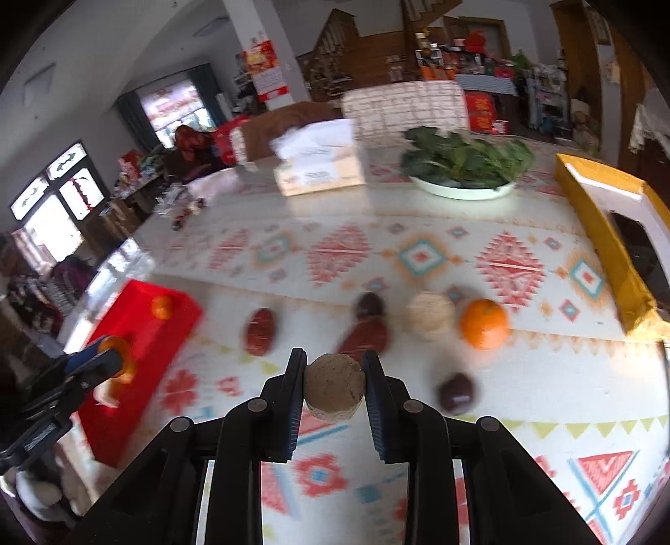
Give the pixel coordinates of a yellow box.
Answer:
(603, 235)

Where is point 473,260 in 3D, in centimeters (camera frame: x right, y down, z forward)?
(13.6, -2.7, 21.6)

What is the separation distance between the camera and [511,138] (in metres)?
0.398

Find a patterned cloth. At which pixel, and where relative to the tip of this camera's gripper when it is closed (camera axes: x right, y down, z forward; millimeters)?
(419, 260), offset (85, -64, 108)

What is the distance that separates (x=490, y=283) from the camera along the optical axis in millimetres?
194

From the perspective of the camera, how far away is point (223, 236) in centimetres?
40.6

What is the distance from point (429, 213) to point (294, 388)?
0.269m

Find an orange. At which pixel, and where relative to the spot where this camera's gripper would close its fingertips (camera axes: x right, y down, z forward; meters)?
[485, 324], offset (0.100, -0.014, 0.016)

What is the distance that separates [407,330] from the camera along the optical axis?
19.1 centimetres

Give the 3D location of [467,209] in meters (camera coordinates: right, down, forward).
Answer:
(0.166, -0.096, 0.270)

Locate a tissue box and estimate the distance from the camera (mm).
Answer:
[320, 168], 365 mm

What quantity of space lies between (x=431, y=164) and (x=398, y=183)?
0.070 metres

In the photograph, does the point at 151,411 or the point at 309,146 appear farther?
the point at 309,146

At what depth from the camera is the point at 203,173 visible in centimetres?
295.4

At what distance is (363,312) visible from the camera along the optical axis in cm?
19.3

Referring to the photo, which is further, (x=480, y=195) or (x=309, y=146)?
(x=309, y=146)

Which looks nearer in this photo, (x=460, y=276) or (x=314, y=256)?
(x=460, y=276)

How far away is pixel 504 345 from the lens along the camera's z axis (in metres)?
0.155

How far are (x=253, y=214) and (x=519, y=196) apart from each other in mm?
422

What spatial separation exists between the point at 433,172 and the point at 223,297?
30.8cm

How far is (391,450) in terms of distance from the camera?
0.207 ft

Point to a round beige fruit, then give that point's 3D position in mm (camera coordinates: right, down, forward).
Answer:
[334,386], at (2, 40, 101)
